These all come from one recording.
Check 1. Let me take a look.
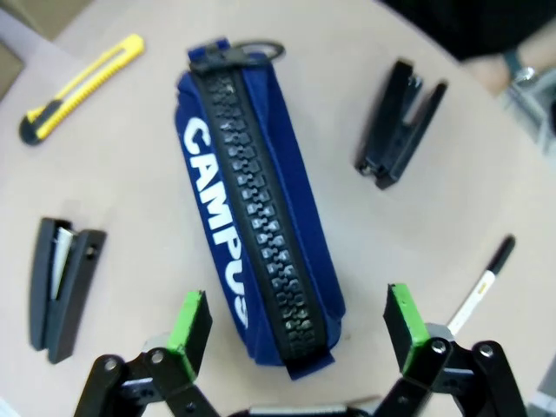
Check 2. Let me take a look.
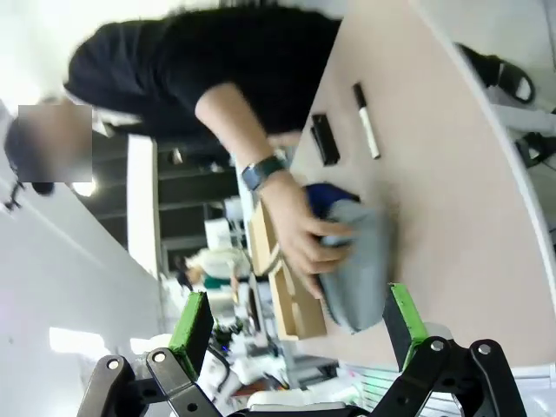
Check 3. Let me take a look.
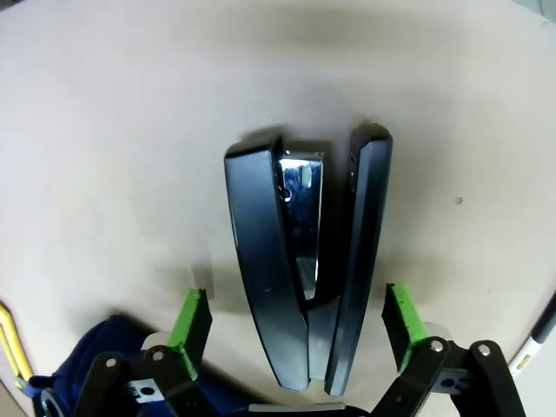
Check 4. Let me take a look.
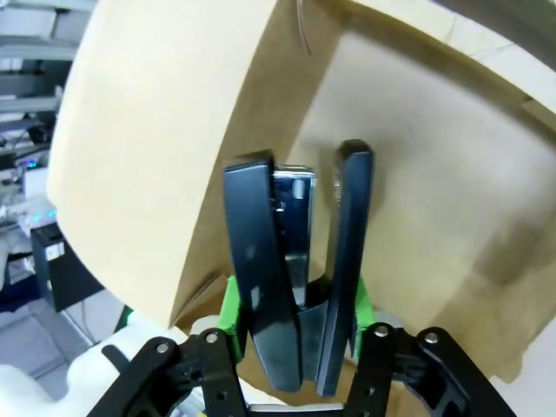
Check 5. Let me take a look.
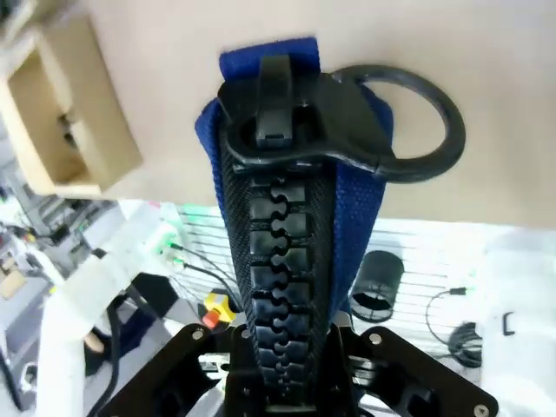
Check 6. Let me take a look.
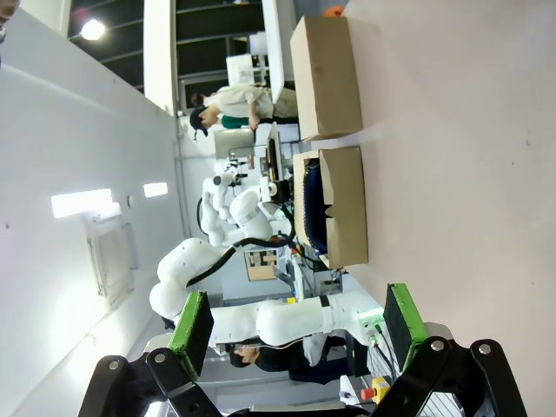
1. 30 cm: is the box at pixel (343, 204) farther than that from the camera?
Yes
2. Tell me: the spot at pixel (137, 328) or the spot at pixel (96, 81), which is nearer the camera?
The spot at pixel (96, 81), it seems.
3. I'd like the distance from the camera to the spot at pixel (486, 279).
27.0 cm from the camera.
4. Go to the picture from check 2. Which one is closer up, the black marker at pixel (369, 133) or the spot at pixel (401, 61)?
The spot at pixel (401, 61) is the nearer one.
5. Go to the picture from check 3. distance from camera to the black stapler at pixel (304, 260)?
11.6 cm from the camera.
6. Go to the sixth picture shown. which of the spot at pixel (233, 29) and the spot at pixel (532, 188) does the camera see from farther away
The more distant is the spot at pixel (233, 29).
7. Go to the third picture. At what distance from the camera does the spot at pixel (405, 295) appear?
Depth: 11.9 cm.
